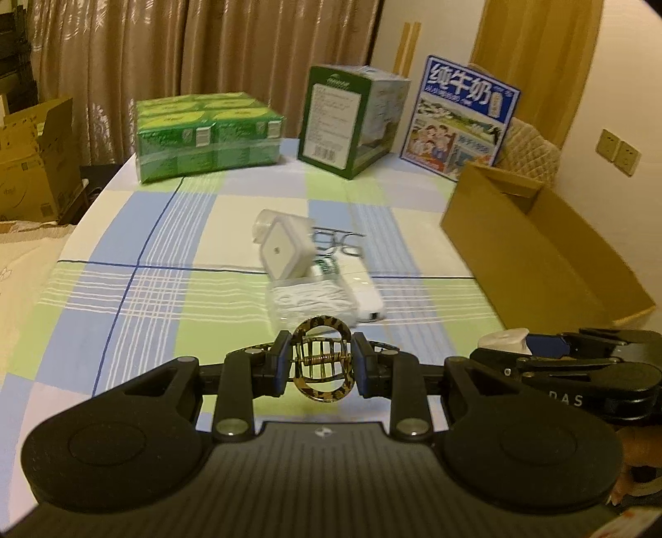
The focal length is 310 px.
**How much farther from the camera is pixel 531,212 than pixel 417,253 in cm? Digits only.**
7.2

**Could you estimate how far pixel 221,310 is from the camera in cm? Digits only.**
30.4

**how far pixel 275,298 from pixel 223,169
I need it in cm. Digits only.**
33.0

**Distance of pixel 322,321 from the lens in cm? Digits only.**
14.1

**Distance of pixel 322,321 relative to pixel 221,310 in cm? Digits only.**
19.4

**Hey, which is nearer the camera, pixel 223,169 or pixel 497,194?**
pixel 497,194

**At what distance from the camera does pixel 275,298 appear in cm? Digits only.**
29.8

